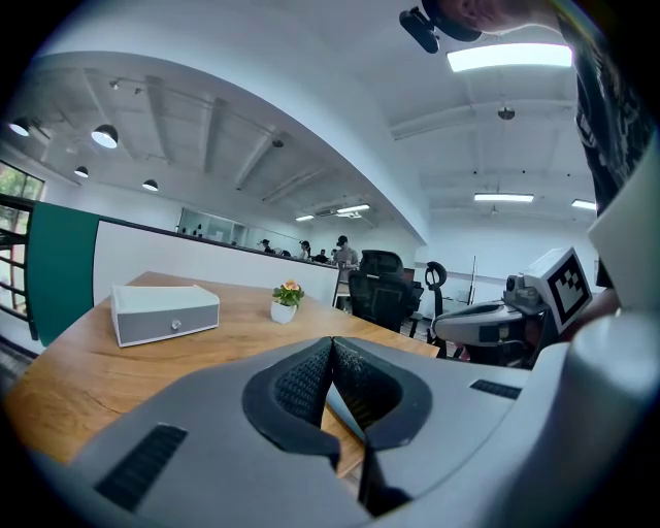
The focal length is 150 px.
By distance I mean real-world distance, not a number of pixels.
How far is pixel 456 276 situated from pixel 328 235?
438.8 cm

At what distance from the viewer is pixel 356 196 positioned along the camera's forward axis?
4867 mm

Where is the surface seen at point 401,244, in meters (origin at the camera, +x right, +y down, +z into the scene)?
(2.287, -0.594, 4.722)

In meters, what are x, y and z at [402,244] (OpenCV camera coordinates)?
(2.312, -0.592, 4.698)

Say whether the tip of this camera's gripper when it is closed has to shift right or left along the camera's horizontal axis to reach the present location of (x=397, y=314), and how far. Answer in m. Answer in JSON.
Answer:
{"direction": "right", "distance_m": 0.464}

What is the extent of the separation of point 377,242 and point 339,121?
4.180m

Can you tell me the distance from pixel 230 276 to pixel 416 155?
3732 millimetres

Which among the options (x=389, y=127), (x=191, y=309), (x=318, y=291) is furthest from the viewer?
(x=389, y=127)

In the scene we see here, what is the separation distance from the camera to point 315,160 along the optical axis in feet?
11.631

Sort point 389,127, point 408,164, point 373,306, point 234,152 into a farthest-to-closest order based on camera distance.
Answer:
point 234,152 > point 408,164 > point 389,127 > point 373,306

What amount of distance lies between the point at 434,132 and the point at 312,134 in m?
2.318

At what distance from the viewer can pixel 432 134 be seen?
1985 mm

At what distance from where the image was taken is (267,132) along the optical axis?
2.633 metres

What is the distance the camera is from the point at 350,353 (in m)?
0.085

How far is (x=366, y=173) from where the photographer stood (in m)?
1.859

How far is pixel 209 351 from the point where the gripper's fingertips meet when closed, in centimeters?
32.9

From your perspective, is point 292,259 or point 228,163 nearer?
point 292,259

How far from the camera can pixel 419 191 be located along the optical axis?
10.888ft

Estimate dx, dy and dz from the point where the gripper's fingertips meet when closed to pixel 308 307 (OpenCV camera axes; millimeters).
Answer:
(-122, 184, 700)

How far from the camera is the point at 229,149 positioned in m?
3.224

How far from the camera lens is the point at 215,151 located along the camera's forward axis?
327.0cm

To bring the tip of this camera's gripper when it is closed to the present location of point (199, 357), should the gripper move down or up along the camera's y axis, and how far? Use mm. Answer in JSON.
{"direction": "down", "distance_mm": 132}

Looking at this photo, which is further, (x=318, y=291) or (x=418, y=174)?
(x=418, y=174)

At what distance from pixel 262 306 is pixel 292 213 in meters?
5.983

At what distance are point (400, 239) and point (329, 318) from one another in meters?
4.767

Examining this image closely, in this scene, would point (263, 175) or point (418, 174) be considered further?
point (263, 175)

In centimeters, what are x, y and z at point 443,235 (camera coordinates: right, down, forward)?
(328.5, -80.5, 389.7)
